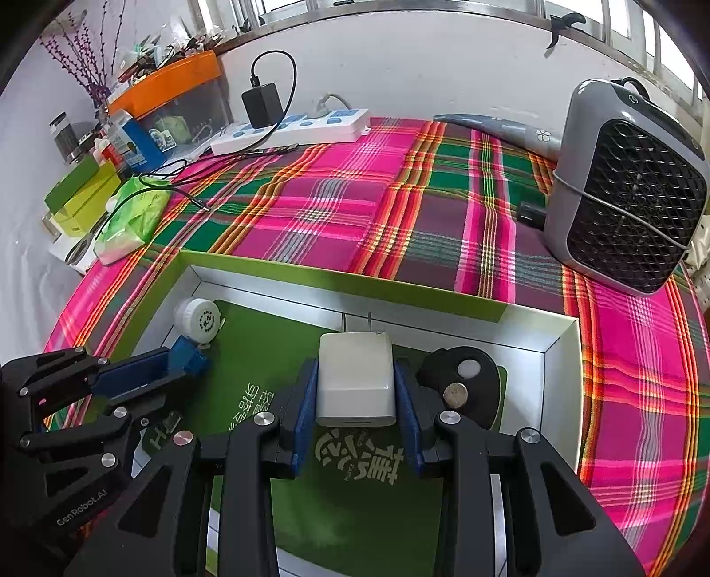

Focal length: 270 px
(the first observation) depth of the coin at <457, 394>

96 mm

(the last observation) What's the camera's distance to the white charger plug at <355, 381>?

107 mm

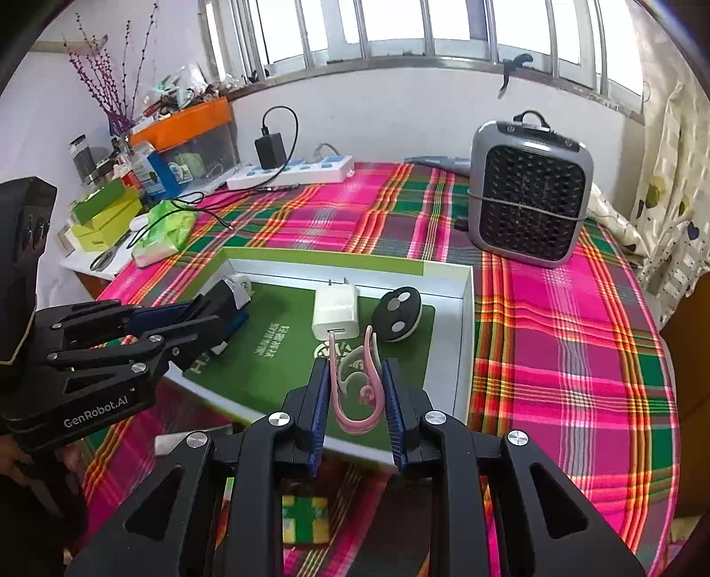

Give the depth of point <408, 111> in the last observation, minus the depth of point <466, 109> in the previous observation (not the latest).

103 mm

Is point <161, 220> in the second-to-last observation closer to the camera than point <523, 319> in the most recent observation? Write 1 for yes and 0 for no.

0

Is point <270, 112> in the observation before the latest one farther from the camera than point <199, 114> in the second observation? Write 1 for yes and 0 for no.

0

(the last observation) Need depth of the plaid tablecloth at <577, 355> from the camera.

157 mm

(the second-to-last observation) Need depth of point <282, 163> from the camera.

289 mm

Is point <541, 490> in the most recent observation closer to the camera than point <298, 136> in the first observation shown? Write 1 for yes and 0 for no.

1

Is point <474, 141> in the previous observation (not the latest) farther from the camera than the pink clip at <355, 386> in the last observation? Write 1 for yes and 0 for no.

1

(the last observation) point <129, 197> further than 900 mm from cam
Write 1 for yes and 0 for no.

0

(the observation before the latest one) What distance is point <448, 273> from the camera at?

161 mm

